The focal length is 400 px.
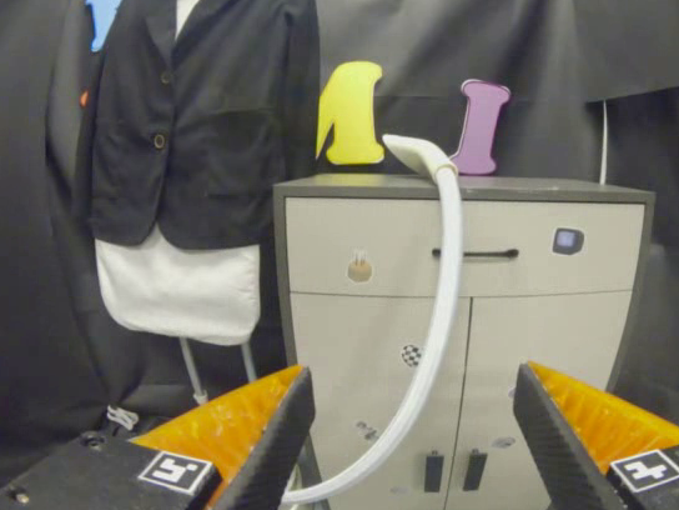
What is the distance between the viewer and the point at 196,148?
62.7 centimetres

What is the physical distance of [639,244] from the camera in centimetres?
46.2

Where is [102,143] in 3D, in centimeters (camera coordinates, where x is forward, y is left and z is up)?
(62.5, 45.5, 21.4)

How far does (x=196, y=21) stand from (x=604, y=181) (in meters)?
1.144

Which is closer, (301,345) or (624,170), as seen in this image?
(301,345)

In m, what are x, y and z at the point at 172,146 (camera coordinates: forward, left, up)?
(0.629, 0.296, 0.200)

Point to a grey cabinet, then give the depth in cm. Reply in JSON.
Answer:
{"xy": [464, 345], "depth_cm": 55.3}

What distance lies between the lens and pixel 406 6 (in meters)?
0.950

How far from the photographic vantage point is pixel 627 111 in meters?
0.772

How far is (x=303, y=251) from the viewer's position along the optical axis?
54.4cm

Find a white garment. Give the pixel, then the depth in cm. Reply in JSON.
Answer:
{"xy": [177, 288], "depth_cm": 65.4}

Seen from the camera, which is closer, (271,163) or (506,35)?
(271,163)

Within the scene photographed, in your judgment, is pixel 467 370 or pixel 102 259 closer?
pixel 467 370

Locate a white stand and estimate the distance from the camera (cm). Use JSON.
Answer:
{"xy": [194, 369], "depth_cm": 96.5}

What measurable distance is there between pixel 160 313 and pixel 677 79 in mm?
1123

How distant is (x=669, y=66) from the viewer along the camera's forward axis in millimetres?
516

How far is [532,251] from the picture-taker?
49.3 centimetres

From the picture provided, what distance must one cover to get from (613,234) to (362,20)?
966 millimetres

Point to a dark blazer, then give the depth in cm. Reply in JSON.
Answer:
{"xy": [206, 100], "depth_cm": 61.3}

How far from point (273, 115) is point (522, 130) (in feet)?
2.498

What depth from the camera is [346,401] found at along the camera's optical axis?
595 mm
